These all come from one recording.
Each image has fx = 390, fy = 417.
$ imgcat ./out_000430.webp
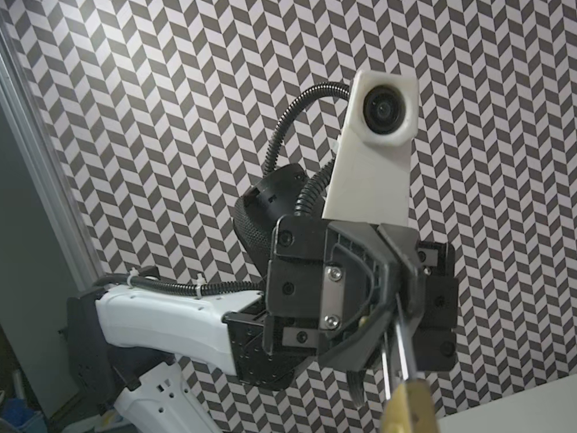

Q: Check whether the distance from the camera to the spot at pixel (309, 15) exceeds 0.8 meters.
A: no
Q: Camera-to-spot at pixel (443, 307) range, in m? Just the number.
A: 0.187
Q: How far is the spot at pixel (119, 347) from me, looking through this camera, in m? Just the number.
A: 0.435
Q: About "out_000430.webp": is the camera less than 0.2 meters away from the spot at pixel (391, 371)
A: yes
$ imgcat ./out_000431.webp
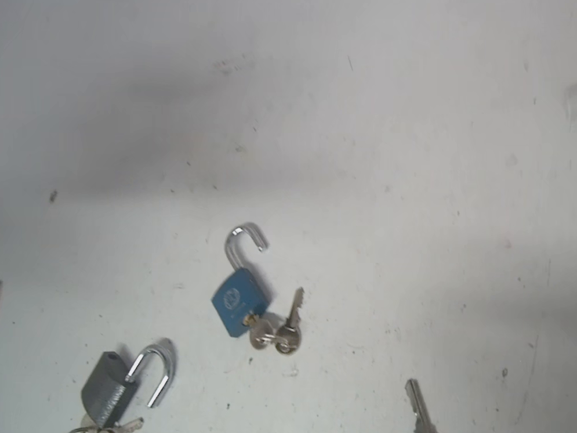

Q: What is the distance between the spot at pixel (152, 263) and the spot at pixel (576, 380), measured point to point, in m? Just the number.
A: 0.242
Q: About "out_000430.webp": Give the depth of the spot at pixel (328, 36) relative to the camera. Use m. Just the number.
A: 0.666
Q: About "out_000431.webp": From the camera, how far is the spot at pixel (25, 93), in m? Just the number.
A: 0.500
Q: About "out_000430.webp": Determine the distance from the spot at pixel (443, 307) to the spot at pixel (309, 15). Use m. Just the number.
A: 0.591
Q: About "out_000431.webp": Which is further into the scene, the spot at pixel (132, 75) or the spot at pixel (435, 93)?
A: spot at pixel (132, 75)
